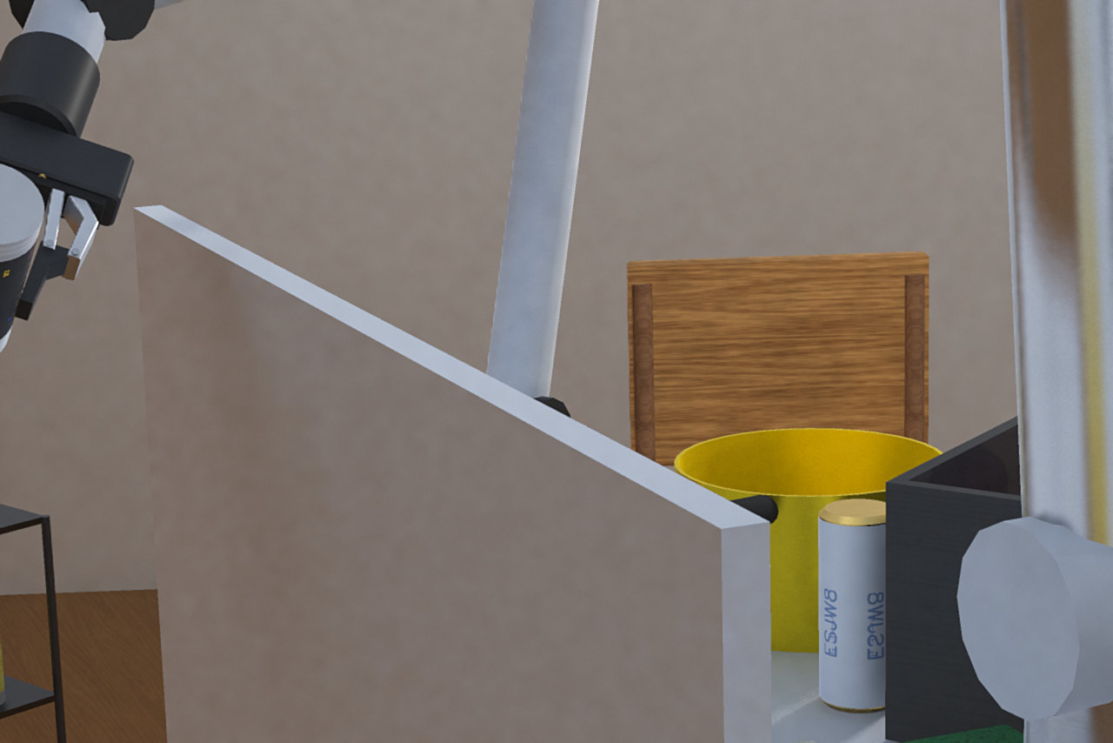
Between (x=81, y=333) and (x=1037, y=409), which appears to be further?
(x=81, y=333)

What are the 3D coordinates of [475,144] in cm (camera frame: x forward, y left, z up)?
(477.7, 15.4, 42.9)

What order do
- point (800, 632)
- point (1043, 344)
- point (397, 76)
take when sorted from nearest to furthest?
point (1043, 344)
point (800, 632)
point (397, 76)

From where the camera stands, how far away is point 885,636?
159.7cm

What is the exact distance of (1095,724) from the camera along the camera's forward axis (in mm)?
1268

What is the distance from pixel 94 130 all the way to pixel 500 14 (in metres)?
0.794

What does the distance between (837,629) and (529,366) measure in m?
0.307

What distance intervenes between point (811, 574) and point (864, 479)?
0.624 ft

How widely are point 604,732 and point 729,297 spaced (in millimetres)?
2476

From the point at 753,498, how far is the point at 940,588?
8.01 inches

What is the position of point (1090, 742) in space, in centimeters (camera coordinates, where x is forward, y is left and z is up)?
(127.1, -26.9, -18.7)

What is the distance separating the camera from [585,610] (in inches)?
41.53

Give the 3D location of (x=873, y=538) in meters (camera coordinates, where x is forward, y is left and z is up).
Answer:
(1.632, -0.205, -0.108)

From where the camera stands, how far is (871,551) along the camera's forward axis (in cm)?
163.3

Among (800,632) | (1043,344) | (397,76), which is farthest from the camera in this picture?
(397,76)

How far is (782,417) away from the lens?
11.622 feet

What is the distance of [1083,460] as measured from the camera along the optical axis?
1247 mm

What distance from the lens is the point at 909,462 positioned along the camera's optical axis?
1.907 meters

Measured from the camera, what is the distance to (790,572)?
1.770 meters

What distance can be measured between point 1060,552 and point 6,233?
22.11 inches

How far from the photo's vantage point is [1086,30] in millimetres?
1216

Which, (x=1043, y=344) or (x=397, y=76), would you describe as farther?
(x=397, y=76)

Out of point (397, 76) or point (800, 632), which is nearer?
point (800, 632)
